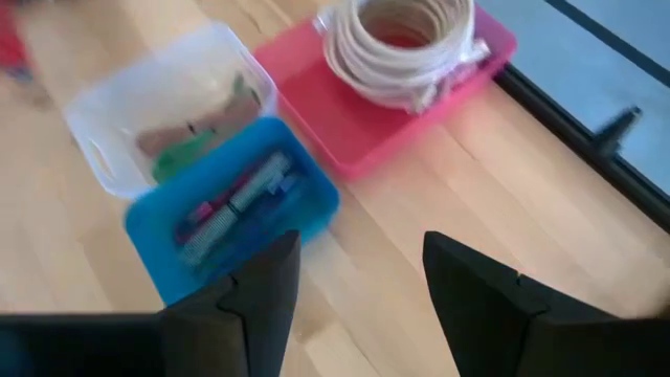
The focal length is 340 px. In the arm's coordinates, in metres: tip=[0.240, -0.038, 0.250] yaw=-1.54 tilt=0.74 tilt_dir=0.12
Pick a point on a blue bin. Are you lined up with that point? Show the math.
Blue bin: at (232, 218)
Spot straight below the gripper: (362, 298)
Offset right in the image ≈ -0.140 m
Offset up in the image ≈ 0.082 m
Image right, in the arm's axes = (cos(yaw), sin(yaw)) = (cos(-1.54), sin(-1.54)) = (0.031, -1.000)
Image up, in the arm's axes = (-sin(yaw), cos(yaw)) = (1.000, 0.031)
Move = offset right × image right + offset up × image up = -0.140 × (0.031, -1.000) + 0.082 × (1.000, 0.031) = (0.078, 0.143) m
Goal = tip + move = (0.240, -0.038) + (0.078, 0.143) = (0.318, 0.105) m
Distance to move = √(0.078² + 0.143²) = 0.163 m
Lined up (within 0.02 m)? 0.163 ≥ 0.02, so no
